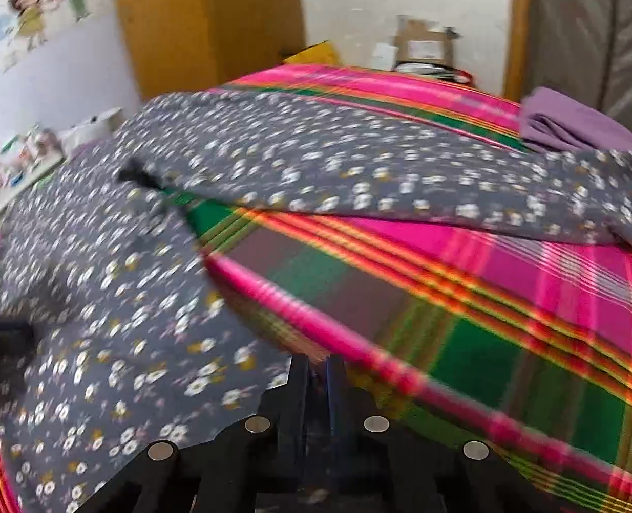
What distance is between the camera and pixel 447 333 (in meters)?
0.14

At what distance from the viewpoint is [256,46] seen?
3.704ft

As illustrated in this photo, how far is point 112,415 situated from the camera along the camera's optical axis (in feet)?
0.38

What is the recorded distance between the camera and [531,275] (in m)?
0.16

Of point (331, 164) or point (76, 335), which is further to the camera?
point (331, 164)

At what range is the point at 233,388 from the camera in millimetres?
122

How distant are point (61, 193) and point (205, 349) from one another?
353 millimetres

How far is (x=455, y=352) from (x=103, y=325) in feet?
0.64

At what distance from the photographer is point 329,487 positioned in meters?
0.09

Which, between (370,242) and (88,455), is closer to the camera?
(88,455)

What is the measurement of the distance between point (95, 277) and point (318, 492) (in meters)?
0.19

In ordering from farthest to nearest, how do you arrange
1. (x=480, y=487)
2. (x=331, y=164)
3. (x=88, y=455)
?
(x=331, y=164) → (x=88, y=455) → (x=480, y=487)

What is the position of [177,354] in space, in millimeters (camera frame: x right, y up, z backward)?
(-66, -46, -134)

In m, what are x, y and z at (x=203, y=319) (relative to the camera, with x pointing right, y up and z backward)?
(-0.054, -0.029, -0.141)

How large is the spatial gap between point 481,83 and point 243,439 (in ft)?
4.51

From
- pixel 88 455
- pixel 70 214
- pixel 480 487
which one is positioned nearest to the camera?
pixel 480 487

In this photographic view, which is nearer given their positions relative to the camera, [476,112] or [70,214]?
[70,214]

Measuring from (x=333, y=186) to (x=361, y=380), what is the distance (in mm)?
127

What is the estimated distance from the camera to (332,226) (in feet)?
0.65

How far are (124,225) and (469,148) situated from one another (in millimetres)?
309

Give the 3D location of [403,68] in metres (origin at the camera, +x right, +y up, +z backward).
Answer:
(0.326, 0.720, -1.016)

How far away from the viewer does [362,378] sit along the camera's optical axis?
5.04 inches

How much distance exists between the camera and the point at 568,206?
161 millimetres
